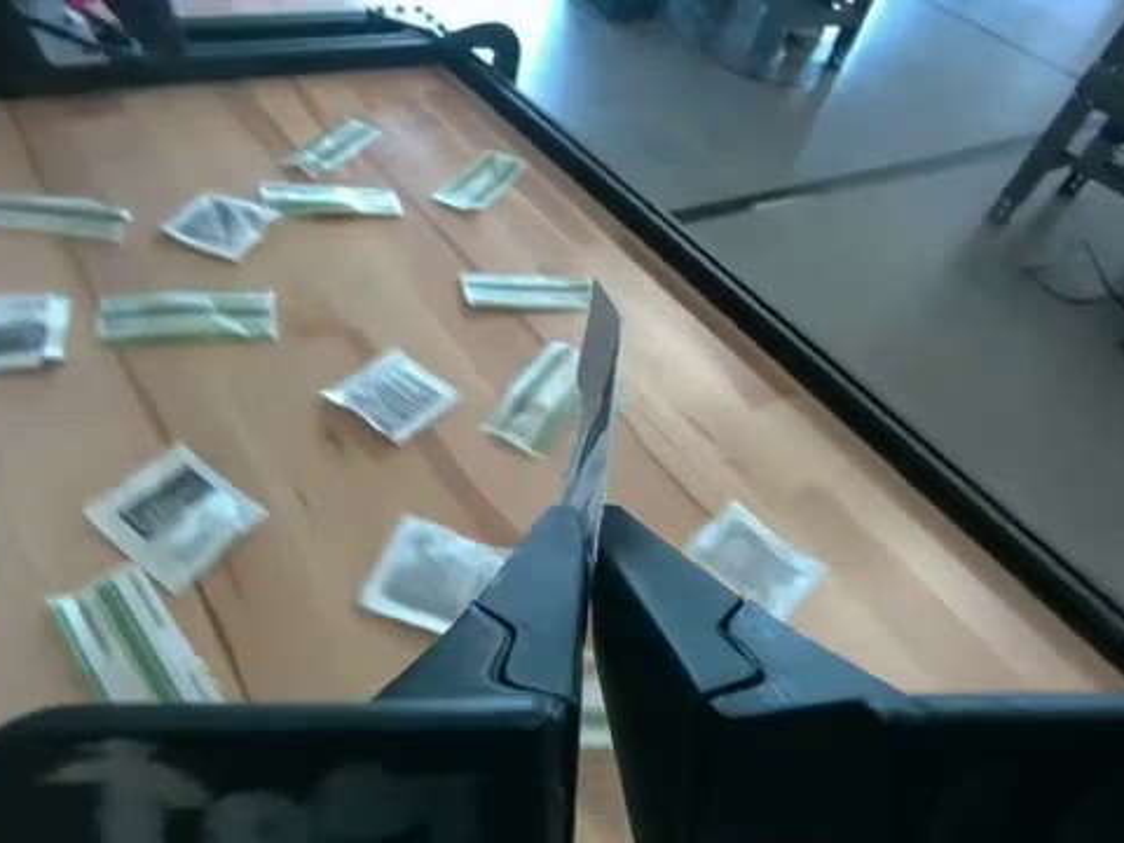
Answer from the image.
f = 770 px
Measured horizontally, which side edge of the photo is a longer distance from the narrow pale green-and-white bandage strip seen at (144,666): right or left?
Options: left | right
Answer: right
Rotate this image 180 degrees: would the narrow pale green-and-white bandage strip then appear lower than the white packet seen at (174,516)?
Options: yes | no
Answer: no
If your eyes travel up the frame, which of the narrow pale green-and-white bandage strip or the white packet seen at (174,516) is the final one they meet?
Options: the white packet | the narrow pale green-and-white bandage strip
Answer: the white packet
